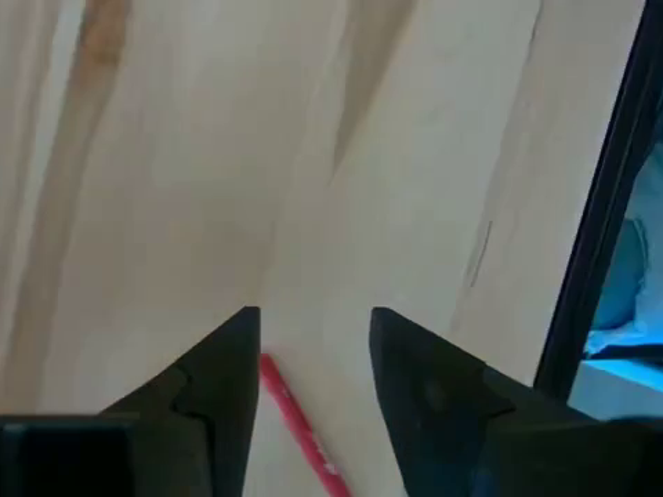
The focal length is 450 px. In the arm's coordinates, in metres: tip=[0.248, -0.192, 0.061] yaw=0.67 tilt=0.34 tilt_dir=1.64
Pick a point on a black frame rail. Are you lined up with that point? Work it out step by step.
Black frame rail: at (611, 207)
Going straight down, the gripper lands at: (270, 284)
Offset right in the image: about 0.164 m
Offset up in the image: about 0.032 m
Image right, in the arm's axes = (cos(yaw), sin(yaw)) = (cos(0.67), sin(0.67)) = (0.784, 0.621)
Image up, in the arm's axes = (-sin(yaw), cos(yaw)) = (-0.621, 0.784)
Move = offset right * image right + offset up * image up = 0.164 * (0.784, 0.621) + 0.032 * (-0.621, 0.784) = (0.109, 0.127) m
Target = tip + move = (0.248, -0.192) + (0.109, 0.127) = (0.357, -0.065) m
Length of the move = sqrt(0.109^2 + 0.127^2) = 0.167 m
Lined up (within 0.02 m)? 0.167 >= 0.02, so no
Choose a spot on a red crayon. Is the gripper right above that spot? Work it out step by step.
Red crayon: at (293, 428)
Going straight down, the gripper lands at: (270, 284)
Offset right in the image: about 0.010 m
Offset up in the image: about -0.064 m
Image right, in the arm's axes = (cos(yaw), sin(yaw)) = (cos(0.67), sin(0.67)) = (0.784, 0.621)
Image up, in the arm's axes = (-sin(yaw), cos(yaw)) = (-0.621, 0.784)
Move = offset right * image right + offset up * image up = 0.010 * (0.784, 0.621) + (-0.064) * (-0.621, 0.784) = (0.048, -0.044) m
Target = tip + move = (0.248, -0.192) + (0.048, -0.044) = (0.296, -0.236) m
Length of the move = sqrt(0.048^2 + (-0.044)^2) = 0.065 m
Lined up (within 0.02 m)? 0.065 >= 0.02, so no
